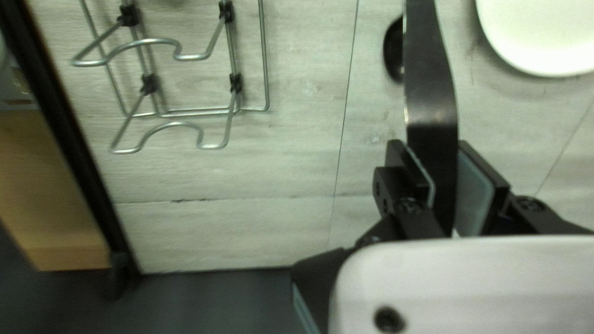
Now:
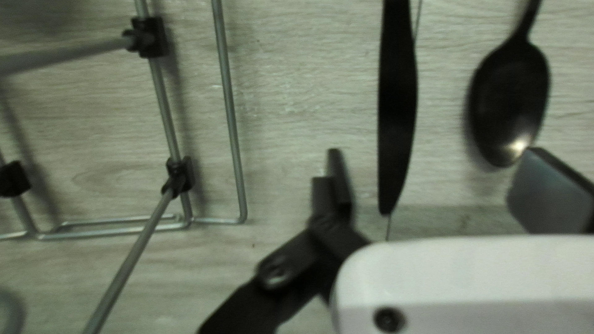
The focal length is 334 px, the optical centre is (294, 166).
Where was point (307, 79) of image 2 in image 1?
[301, 33]
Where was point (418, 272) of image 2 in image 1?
on the gripper
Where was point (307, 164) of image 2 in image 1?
[300, 80]
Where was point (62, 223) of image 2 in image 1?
[169, 109]
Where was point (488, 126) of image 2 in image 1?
[393, 61]
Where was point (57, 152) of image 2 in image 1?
[169, 69]
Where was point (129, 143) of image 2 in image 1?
[207, 65]
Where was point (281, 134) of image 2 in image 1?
[287, 63]
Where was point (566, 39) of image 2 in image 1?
hidden
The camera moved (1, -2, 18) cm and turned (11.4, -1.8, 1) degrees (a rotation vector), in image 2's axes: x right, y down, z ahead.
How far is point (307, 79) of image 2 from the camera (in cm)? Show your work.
Same point in image 1: (301, 33)
Lens distortion: small
Without the rotation = (301, 33) rotated by (-11.4, 1.8, -1) degrees = (309, 105)
Parallax in y = 105 - 79 = 26 px
Pixels from centre = 105 - 166 = -61 px
Depth = (focal length * move down - pixels from centre * move ahead) / parallax = (334 * (-2) - (-61) * 18) / 26 = (-668 - (-1098)) / 26 = 430 / 26 = 16.5 cm
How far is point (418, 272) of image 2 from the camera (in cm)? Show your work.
Same point in image 1: it moves with the camera, so can't triangulate
Estimated depth ≈ 7.6 cm
